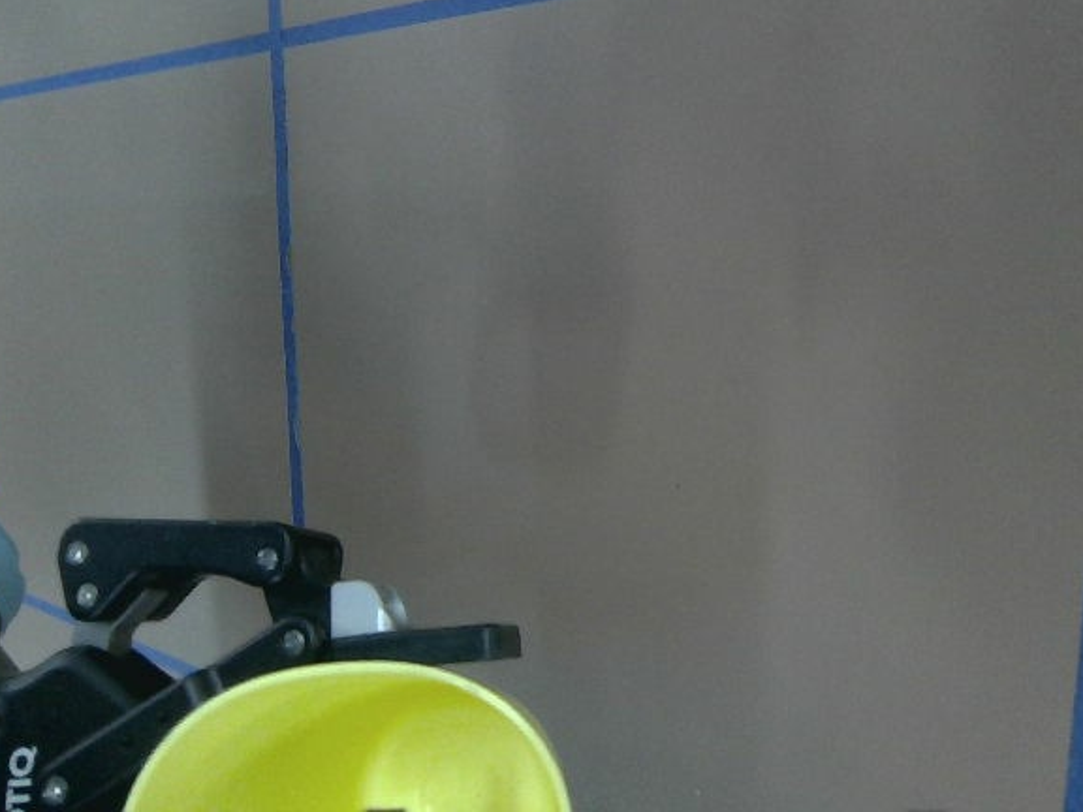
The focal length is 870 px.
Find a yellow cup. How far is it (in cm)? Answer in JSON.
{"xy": [348, 735], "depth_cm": 20.5}
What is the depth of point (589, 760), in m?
0.41
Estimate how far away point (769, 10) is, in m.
0.32
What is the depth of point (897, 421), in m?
0.32
